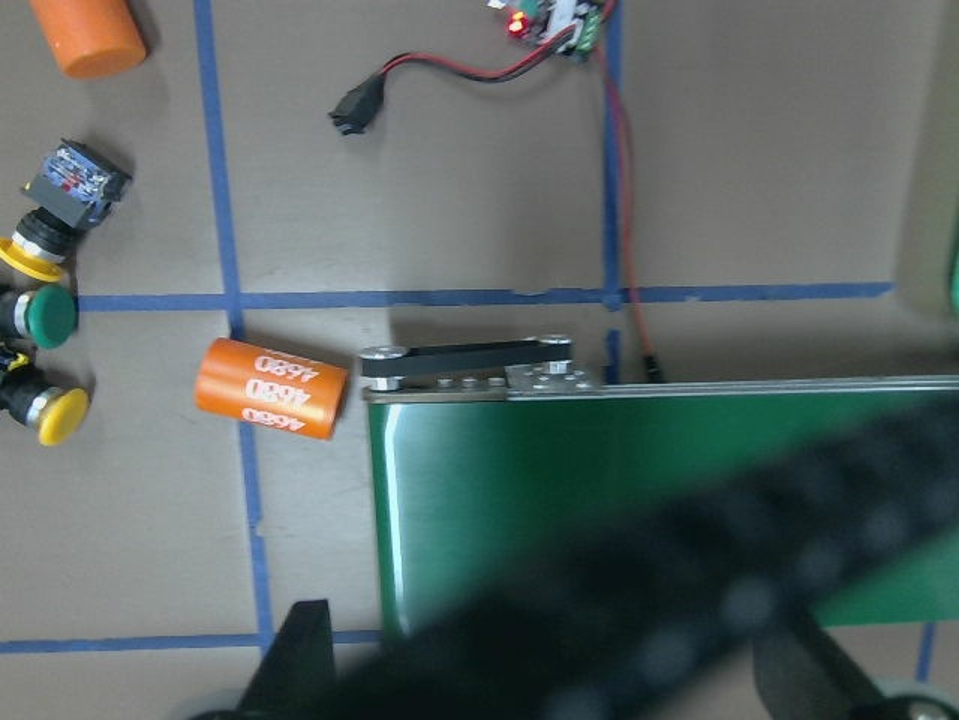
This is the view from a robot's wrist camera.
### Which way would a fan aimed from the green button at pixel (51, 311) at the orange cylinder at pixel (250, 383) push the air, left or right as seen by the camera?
Right.

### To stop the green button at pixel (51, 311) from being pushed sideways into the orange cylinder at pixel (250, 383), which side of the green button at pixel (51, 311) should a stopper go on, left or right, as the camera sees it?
Right.

